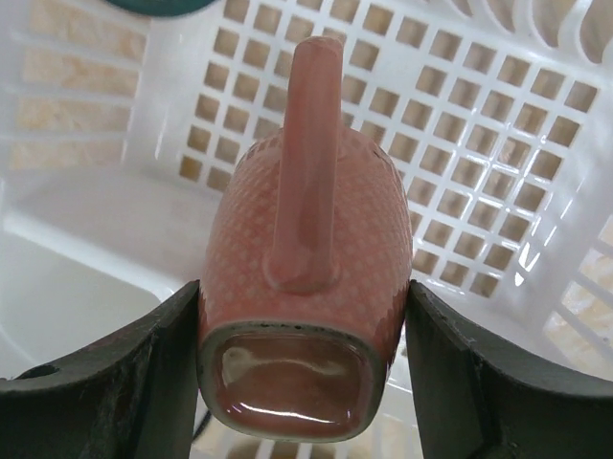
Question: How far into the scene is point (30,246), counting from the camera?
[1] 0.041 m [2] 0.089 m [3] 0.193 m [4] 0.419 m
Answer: [3]

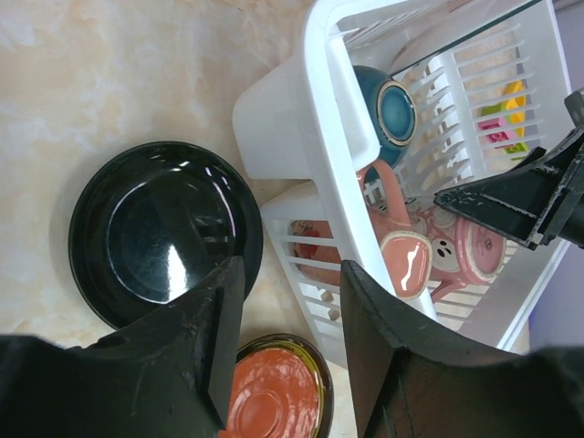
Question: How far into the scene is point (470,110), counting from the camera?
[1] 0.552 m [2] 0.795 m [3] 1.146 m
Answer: [1]

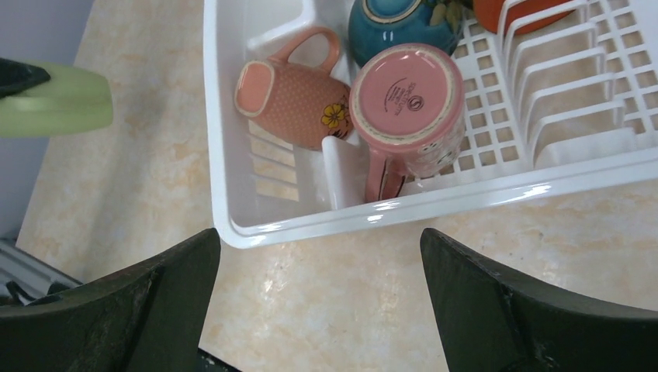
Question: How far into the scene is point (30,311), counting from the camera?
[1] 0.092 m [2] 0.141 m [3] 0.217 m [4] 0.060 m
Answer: [4]

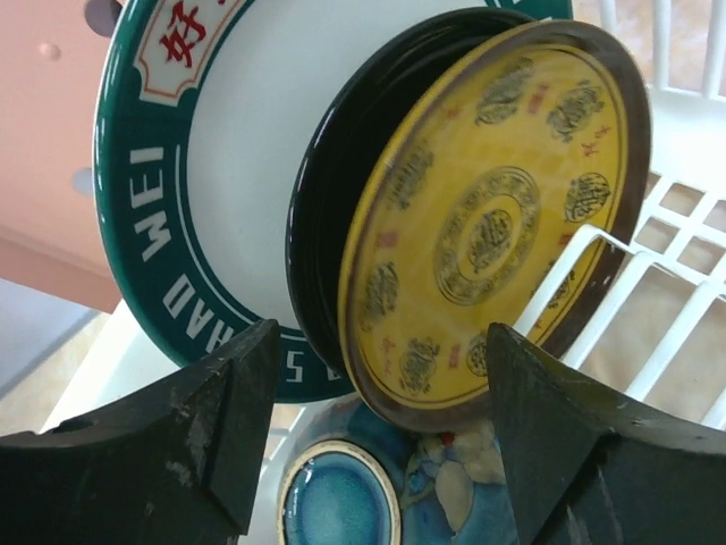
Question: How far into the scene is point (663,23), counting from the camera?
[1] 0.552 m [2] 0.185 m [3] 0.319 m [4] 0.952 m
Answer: [2]

